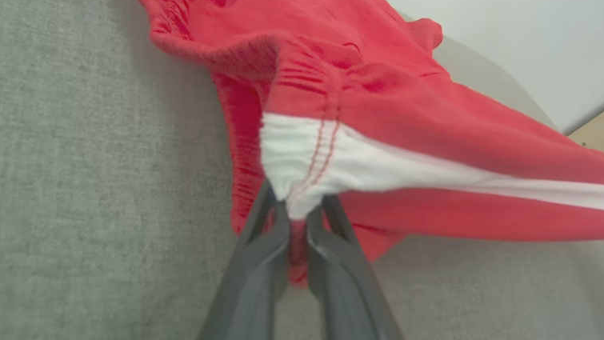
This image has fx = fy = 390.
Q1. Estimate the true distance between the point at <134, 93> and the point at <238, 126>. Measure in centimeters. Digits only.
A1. 4.1

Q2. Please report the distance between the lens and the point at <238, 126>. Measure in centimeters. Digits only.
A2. 14.4

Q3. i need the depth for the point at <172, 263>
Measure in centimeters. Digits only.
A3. 11.6

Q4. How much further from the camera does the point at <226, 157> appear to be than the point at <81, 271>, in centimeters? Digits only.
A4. 5.0

